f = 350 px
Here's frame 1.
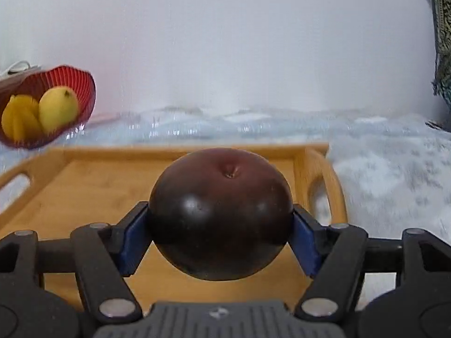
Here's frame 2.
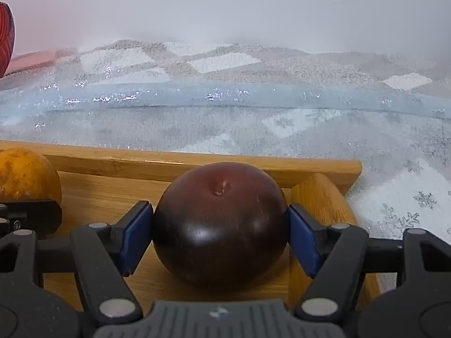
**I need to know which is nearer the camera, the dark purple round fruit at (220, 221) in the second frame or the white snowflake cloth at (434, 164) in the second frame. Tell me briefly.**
I'd say the dark purple round fruit.

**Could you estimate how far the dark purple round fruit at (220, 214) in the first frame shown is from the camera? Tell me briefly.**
I'd estimate 11.4 centimeters.

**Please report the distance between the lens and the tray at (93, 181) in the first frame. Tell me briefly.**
It's roughly 39.4 centimeters from the lens.

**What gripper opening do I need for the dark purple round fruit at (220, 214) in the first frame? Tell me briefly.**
It measures about 5.4 centimeters.

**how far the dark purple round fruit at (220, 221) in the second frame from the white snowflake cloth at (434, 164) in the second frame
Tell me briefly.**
Estimated: 20.7 centimeters.

